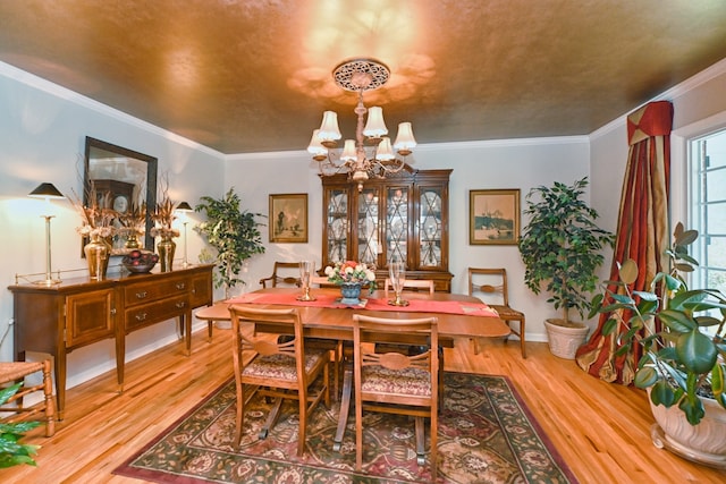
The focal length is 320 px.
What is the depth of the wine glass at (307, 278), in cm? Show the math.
Endpoints: (307, 260), (306, 301)
Physical span: about 30.8 cm
Span in the image = sqrt((307 - 306)^2 + (301 - 260)^2) = 41 px
Distance = focal length * physical span / span in the image = 320 * 30.8 / 41 = 240.4 cm
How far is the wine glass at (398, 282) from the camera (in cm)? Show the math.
Endpoints: (397, 259), (400, 305)
Physical span: about 33.4 cm
Span in the image = sqrt((400 - 397)^2 + (305 - 259)^2) = 46 px
Distance = focal length * physical span / span in the image = 320 * 33.4 / 46 = 232.3 cm
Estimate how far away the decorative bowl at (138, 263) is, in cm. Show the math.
Endpoints: (122, 261), (158, 261)
Physical span: about 32.4 cm
Span in the image = 158 - 122 = 36 px
Distance = focal length * physical span / span in the image = 320 * 32.4 / 36 = 288.0 cm
